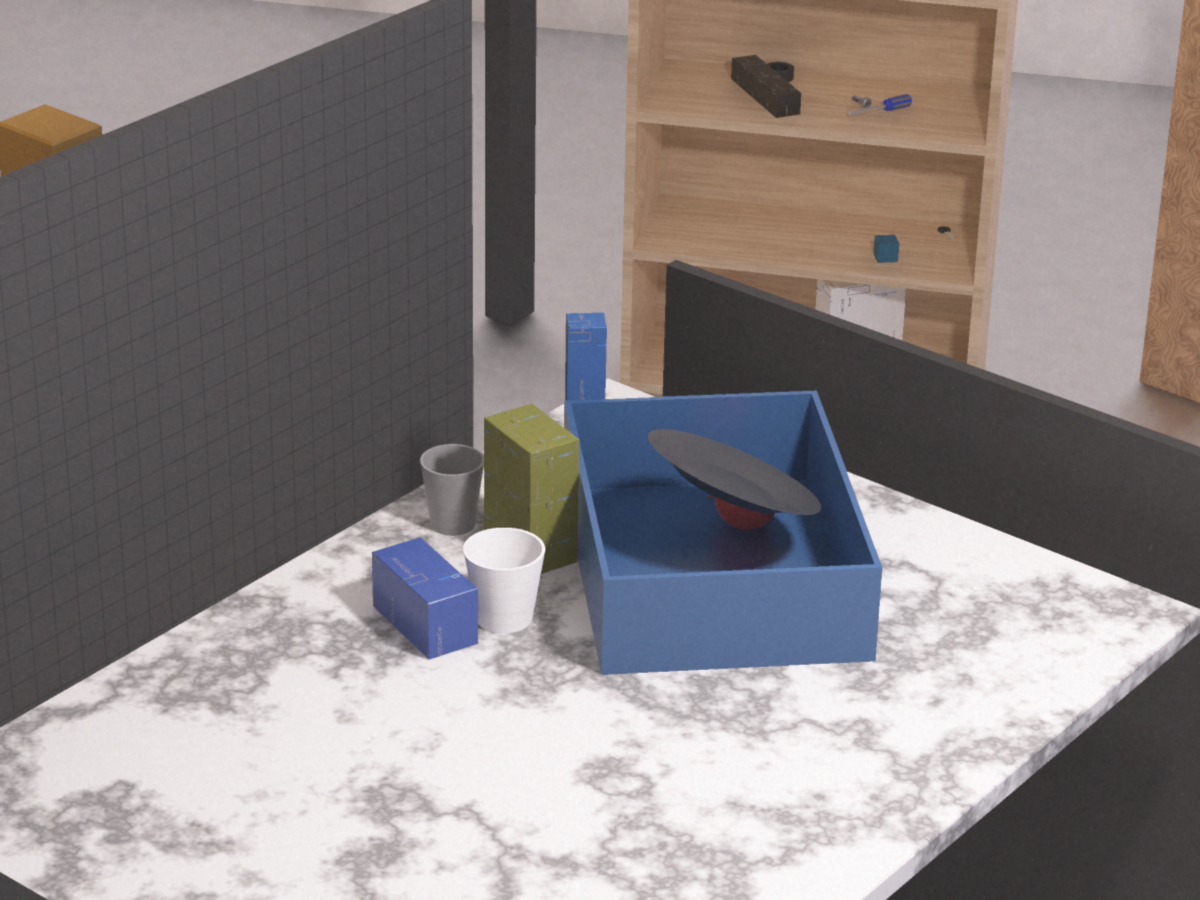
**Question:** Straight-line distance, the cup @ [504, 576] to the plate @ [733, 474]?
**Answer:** 0.33 m.

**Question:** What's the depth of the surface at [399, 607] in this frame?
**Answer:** 3.31 m.

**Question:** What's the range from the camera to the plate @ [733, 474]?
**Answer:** 3.46 m.

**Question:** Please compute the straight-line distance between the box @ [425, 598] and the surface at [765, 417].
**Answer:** 0.54 m.

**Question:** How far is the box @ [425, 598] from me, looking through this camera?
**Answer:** 3.25 m.

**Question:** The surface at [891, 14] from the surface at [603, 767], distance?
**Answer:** 2.39 m.

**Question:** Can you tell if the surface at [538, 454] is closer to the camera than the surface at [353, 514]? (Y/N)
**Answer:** Y.

